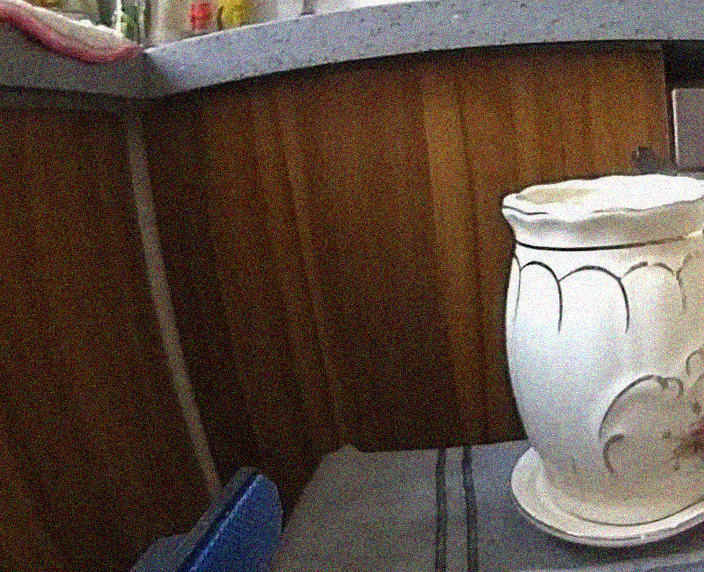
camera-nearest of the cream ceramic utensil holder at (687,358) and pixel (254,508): pixel (254,508)
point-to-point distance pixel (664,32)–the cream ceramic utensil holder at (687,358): 36.6 centimeters
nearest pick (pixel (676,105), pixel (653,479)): pixel (653,479)
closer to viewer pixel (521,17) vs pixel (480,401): pixel (521,17)
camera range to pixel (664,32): 42.8 centimeters
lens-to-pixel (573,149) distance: 48.6 centimeters
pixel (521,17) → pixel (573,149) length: 12.3 centimeters
